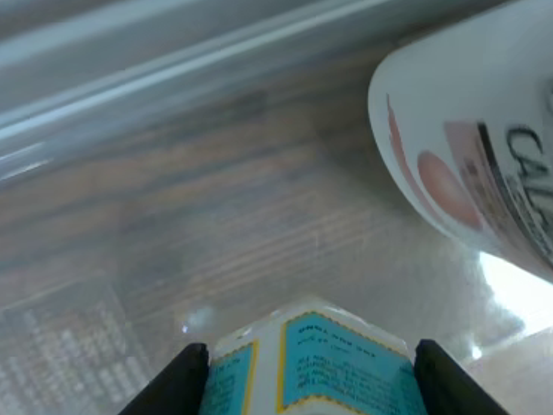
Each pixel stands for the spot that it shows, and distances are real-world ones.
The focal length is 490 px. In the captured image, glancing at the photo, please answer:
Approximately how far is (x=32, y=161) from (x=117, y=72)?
0.109 feet

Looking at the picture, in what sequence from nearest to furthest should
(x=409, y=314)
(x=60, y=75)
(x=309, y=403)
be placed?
1. (x=309, y=403)
2. (x=60, y=75)
3. (x=409, y=314)

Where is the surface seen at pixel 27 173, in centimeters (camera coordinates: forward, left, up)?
(13.6, 6.7, 0.9)

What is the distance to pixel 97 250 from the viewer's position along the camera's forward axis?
14.3 centimetres

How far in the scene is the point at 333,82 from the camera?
0.142 m

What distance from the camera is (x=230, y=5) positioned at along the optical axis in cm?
13.5

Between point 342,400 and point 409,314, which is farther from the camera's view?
point 409,314

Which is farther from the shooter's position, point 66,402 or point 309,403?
point 66,402

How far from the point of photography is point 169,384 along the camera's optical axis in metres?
0.077

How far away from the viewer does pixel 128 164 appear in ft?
0.457

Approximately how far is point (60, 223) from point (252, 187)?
0.054m

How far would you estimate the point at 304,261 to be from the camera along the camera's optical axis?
5.95 inches

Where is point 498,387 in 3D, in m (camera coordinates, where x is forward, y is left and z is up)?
(0.169, -0.081, -0.065)

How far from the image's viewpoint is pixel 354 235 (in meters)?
0.151

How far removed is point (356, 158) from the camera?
147 millimetres

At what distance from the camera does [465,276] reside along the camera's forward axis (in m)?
0.159

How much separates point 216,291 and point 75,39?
80 mm

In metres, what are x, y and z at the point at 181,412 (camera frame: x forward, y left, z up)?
(0.076, 0.014, -0.031)

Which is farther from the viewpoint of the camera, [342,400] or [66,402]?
[66,402]

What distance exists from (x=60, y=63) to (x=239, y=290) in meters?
0.080

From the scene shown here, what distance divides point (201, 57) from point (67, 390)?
105 millimetres

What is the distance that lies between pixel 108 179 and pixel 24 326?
48 mm

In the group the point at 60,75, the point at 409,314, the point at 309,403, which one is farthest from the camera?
the point at 409,314
